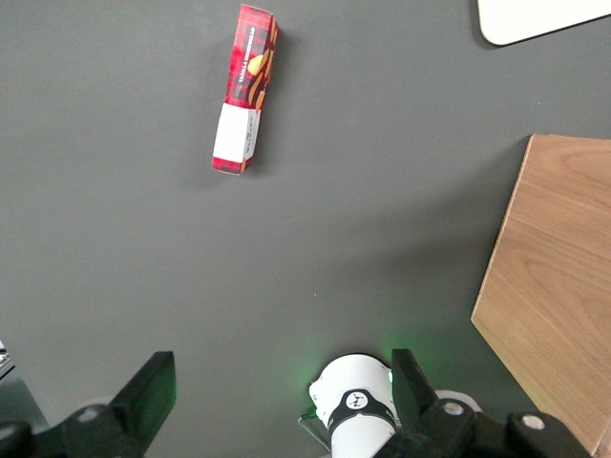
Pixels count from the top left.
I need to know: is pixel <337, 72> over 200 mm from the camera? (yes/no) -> yes
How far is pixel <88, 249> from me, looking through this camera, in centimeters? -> 67.0 cm
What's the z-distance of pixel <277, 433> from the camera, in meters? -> 0.817 m
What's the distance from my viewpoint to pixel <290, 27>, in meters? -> 0.549 m
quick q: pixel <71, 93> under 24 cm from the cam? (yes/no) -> no
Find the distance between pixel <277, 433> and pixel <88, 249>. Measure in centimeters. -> 55.1 cm
